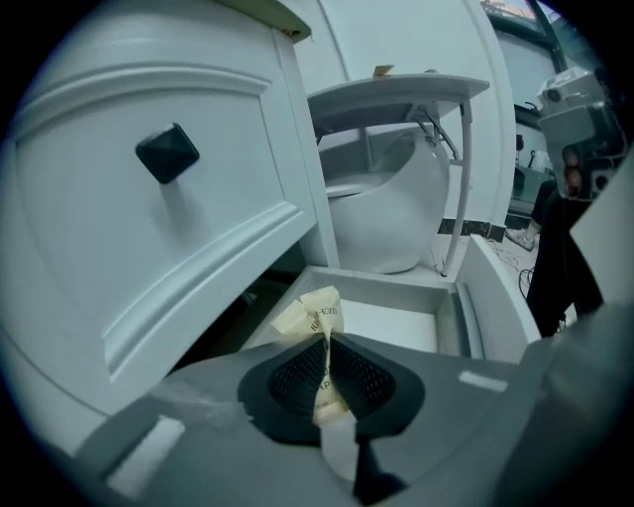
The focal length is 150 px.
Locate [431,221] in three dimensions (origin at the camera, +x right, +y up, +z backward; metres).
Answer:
(0.433, 0.131, -0.495)

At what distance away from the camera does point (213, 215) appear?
84 millimetres

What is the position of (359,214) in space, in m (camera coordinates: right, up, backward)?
(0.136, 0.140, -0.494)

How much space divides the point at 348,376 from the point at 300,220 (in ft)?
0.514

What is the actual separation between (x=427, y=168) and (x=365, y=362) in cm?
59.9

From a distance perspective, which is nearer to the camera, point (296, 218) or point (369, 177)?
point (296, 218)

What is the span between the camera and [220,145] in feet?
0.249

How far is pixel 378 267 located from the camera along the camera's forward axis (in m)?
0.617

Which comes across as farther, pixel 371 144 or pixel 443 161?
pixel 371 144

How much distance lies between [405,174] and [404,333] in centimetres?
48.0

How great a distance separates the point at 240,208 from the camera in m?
0.102

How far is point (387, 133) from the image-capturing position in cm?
71.2

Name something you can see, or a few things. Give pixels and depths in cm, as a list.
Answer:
- small yellowish paper packet (315,320): 10.9 cm

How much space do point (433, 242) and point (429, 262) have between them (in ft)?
0.570

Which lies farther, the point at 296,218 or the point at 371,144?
the point at 371,144

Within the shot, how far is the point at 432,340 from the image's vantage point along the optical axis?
0.168 meters

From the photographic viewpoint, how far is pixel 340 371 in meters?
0.092

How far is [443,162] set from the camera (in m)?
0.390
